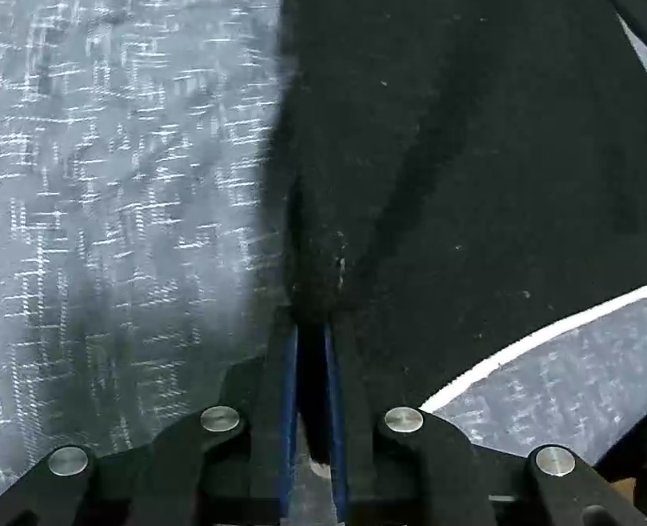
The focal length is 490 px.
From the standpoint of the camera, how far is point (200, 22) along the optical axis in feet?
0.69

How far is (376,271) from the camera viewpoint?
0.586ft

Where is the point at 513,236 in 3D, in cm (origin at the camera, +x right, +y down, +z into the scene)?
(8.5, -1.0, 20.9)

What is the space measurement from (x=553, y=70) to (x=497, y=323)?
6.73 inches

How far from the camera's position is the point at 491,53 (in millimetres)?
232

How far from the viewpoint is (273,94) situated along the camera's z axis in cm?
21.9

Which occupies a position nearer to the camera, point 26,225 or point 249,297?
point 26,225

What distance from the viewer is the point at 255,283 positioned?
192 millimetres

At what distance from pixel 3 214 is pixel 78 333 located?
5.2cm

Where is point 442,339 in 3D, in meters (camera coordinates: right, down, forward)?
(0.046, 0.030, 0.186)

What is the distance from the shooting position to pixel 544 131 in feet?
0.78

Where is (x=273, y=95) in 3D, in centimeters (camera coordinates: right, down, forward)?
(-2.3, -7.7, 21.8)

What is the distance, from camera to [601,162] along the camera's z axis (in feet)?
0.86

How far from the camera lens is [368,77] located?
0.627ft

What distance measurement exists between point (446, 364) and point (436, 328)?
0.01 m

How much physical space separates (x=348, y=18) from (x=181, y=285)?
0.14 meters

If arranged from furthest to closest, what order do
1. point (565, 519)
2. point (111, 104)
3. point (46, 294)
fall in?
point (111, 104), point (46, 294), point (565, 519)

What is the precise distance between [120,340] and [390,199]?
0.369 ft

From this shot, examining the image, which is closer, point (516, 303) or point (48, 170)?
point (48, 170)

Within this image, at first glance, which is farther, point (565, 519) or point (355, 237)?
point (355, 237)

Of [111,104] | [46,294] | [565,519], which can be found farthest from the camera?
[111,104]

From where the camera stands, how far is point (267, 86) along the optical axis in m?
0.22
